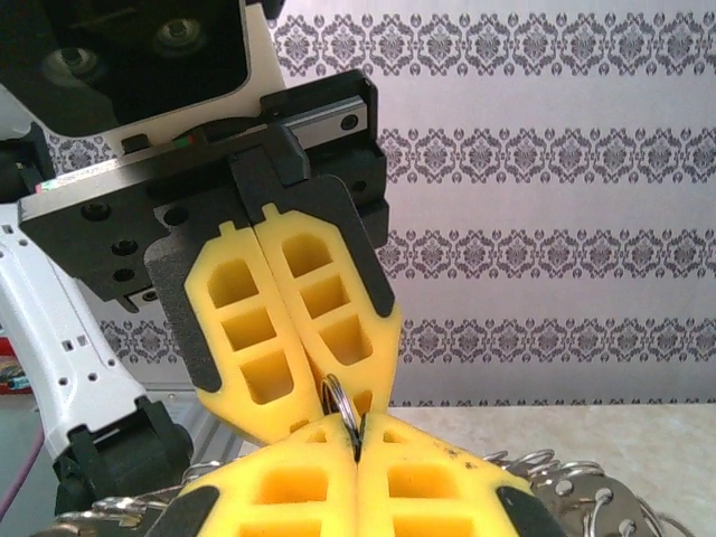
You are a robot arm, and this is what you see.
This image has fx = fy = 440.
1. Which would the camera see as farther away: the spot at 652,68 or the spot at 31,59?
the spot at 652,68
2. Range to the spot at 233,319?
4.0 inches
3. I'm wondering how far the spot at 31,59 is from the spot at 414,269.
22.4 inches
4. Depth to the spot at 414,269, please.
24.7 inches
